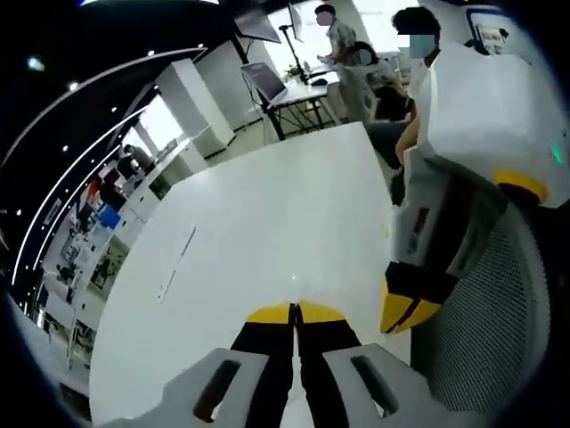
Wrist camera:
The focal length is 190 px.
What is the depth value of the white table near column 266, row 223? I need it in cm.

45.2 centimeters

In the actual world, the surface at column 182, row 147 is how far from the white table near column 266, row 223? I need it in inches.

129.0 inches

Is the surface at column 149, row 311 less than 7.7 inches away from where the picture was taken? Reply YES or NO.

NO

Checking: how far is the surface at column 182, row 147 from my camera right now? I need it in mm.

2834 millimeters

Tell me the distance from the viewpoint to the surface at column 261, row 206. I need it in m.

0.507 meters

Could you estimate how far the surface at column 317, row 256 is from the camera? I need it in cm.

33.4 centimeters

